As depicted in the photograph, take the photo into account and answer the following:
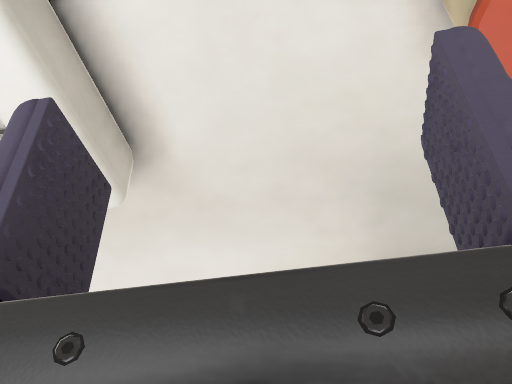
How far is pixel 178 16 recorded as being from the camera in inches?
13.61

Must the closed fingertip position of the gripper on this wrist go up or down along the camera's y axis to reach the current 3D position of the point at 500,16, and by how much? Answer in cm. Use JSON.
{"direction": "up", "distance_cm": 7.9}

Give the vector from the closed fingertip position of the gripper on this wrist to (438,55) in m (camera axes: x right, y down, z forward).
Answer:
(0.044, -0.012, -0.021)

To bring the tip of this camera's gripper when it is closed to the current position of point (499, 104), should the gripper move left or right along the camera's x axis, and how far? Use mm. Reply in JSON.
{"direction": "right", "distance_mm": 49}

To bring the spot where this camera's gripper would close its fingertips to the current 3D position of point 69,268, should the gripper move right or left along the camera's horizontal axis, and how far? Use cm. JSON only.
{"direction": "left", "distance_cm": 4.4}

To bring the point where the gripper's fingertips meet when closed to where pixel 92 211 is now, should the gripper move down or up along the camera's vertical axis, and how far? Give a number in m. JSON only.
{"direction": "down", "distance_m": 0.025}

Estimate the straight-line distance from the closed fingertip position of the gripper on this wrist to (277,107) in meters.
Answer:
0.290

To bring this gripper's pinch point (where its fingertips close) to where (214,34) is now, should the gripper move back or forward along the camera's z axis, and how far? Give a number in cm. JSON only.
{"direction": "forward", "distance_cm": 22.8}

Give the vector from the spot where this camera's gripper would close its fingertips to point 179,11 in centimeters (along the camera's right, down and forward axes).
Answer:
(-5.3, -11.1, 21.3)

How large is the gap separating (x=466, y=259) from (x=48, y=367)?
6.0cm

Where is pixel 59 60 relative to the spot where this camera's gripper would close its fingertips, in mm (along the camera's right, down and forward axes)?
(-134, -71, 197)

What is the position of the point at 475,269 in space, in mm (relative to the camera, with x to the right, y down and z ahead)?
(30, 10, 64)

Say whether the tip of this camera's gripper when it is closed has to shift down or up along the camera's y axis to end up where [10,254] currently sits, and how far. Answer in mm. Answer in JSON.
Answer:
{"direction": "down", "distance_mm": 32}

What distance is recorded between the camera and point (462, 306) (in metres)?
0.061

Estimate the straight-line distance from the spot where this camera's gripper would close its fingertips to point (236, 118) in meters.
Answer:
0.297

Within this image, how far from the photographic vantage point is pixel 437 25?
356 millimetres

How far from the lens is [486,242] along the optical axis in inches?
3.67

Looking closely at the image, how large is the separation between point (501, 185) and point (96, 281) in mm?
633

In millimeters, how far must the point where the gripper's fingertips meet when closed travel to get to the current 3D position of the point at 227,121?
300

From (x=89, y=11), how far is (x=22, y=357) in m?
0.326
